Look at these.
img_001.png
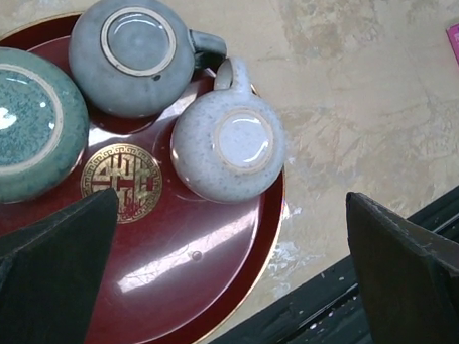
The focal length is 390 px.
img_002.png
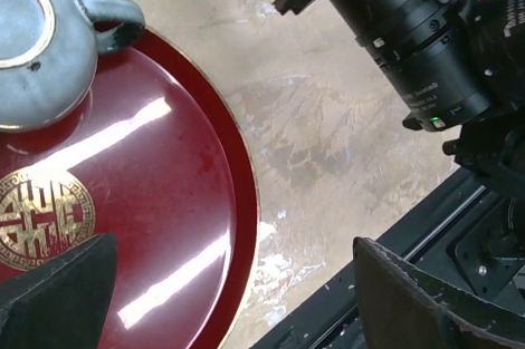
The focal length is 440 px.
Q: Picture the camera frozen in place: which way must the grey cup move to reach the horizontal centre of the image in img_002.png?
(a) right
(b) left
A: (a) right
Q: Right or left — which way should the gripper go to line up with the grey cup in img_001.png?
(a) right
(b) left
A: (b) left
